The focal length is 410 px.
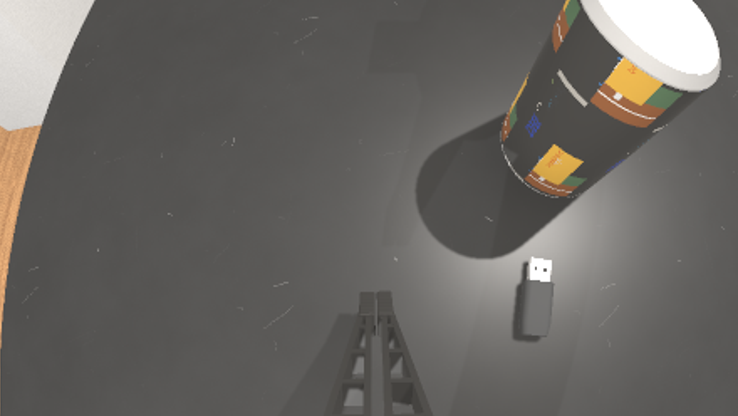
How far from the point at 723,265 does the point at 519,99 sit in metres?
0.187

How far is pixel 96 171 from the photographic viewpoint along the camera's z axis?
0.763 ft

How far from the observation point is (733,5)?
29.0cm

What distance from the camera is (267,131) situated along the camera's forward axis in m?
0.236

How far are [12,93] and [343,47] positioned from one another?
1.474 metres

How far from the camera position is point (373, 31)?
25.9cm

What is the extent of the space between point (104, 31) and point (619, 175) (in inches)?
15.73

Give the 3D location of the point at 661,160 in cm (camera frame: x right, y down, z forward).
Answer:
(19.6, -3.6, 22.8)

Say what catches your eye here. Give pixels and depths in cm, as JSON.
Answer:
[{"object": "can", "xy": [608, 78], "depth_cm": 12.4}, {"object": "USB stick", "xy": [535, 299], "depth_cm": 19.3}]

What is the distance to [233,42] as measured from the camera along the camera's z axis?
260 mm

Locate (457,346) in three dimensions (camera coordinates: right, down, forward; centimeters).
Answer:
(4.4, 6.9, 19.6)

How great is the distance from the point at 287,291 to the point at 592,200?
18.1 cm

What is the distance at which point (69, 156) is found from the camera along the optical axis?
9.34 inches

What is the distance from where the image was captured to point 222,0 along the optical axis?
27.5 cm

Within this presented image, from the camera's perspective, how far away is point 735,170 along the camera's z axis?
0.742ft
